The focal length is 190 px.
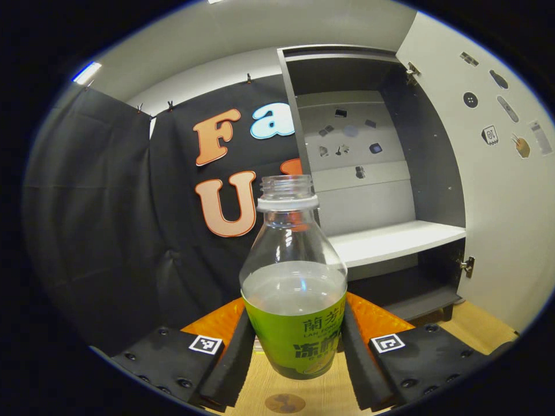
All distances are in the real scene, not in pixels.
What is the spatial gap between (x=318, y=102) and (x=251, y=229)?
0.656 meters

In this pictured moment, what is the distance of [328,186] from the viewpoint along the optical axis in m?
0.565

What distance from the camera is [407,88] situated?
332 mm

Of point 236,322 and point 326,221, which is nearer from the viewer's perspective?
point 236,322

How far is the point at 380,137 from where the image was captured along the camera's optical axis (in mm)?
530

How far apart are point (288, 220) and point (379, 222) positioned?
55.2cm

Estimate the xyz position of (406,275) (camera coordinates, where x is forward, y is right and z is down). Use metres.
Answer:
(0.463, 0.418, 0.256)

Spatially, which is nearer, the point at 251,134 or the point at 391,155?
the point at 391,155

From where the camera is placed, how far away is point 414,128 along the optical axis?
39.5 centimetres

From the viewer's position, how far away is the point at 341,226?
565 millimetres

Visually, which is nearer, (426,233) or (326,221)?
(426,233)

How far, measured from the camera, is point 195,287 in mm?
850

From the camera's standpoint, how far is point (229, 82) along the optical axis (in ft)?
2.956

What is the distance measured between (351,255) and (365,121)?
1.757 ft

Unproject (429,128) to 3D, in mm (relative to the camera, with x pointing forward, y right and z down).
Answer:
(321, 393, -246)

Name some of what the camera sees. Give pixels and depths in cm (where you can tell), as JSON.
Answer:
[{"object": "grey cabinet", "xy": [367, 173], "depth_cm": 53.8}, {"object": "small round brown coaster", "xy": [284, 403]}, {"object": "clear bottle", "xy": [293, 289]}]

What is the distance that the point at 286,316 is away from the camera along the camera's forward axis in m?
0.078

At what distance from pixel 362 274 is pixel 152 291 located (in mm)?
921
